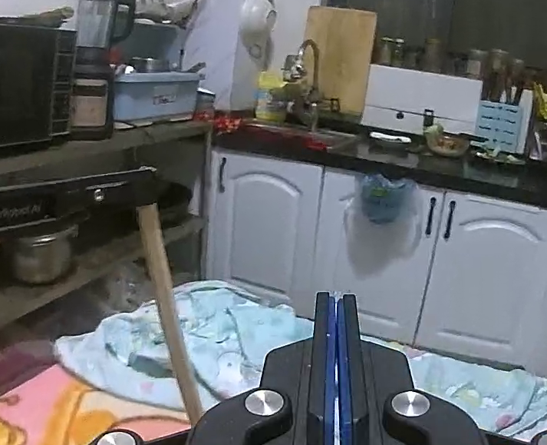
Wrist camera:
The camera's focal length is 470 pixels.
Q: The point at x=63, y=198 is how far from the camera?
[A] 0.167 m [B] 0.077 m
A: A
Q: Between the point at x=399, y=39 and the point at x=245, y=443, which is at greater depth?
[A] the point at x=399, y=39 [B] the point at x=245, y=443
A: A
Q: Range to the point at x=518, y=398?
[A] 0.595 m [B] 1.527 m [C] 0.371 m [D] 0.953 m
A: A
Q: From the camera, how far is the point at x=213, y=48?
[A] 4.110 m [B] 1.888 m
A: B
